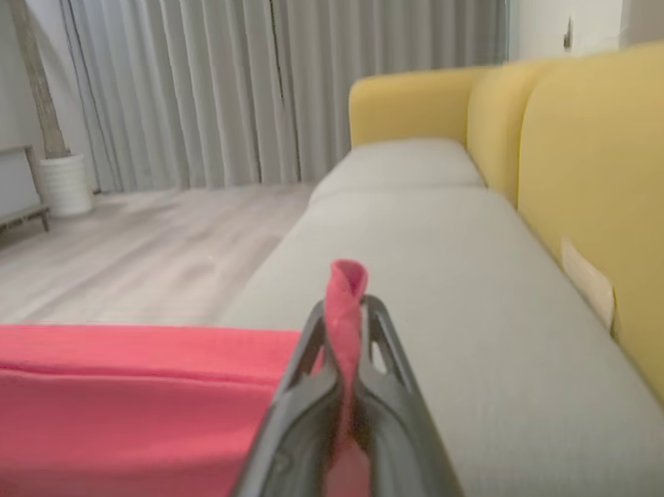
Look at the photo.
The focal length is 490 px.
**Question:** Assess if the grey sofa seat at (463, 295) is at a larger distance from the camera than the surface at (138, 140). (Y/N)
**Answer:** N

**Question:** Which of the two, the surface at (400, 62) or the surface at (419, 203), is further from the camera?
**Answer:** surface at (400, 62)

**Question:** depth from camera for the surface at (648, 366)
In m, please.
**Answer:** 0.55

**Question:** What is the depth separation between the surface at (114, 242) and the surface at (2, 232), the farther of the two in m?
**Answer:** 0.43

**Question:** The surface at (218, 260) closer than 3 m to the lens? (Y/N)
**Answer:** Y

